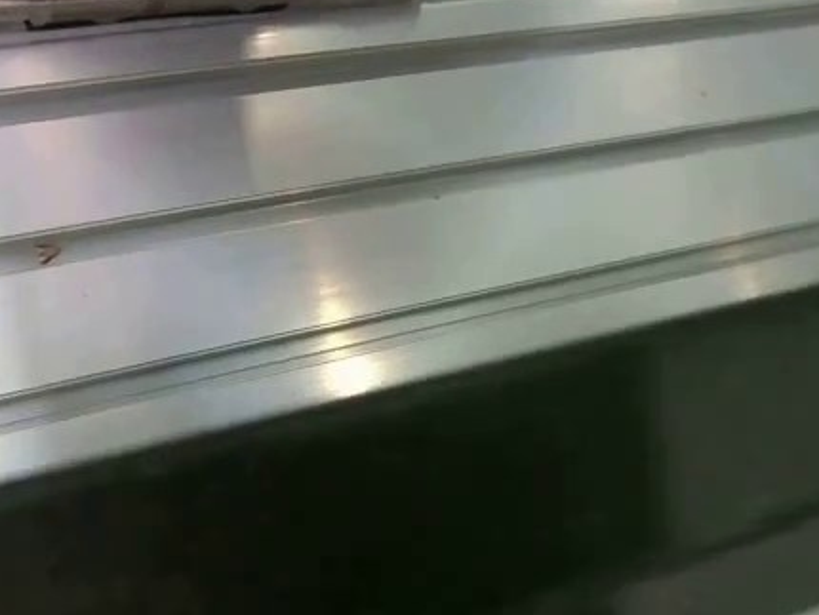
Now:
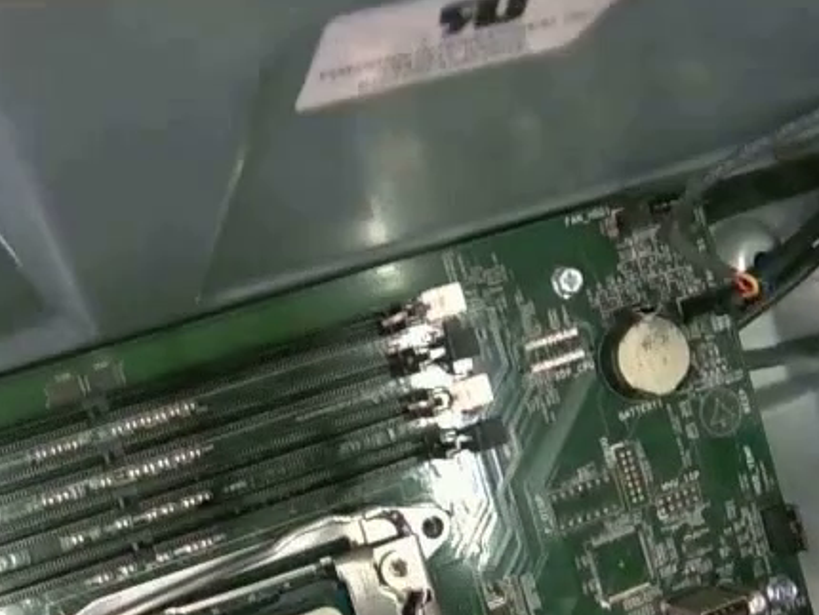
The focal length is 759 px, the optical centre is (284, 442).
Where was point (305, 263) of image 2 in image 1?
hidden
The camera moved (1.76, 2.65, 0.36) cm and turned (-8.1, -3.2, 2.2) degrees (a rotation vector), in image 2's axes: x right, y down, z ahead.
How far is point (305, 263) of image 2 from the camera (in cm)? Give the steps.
In image 1: hidden, so can't triangulate
Depth by eye ≈ 15.4 cm
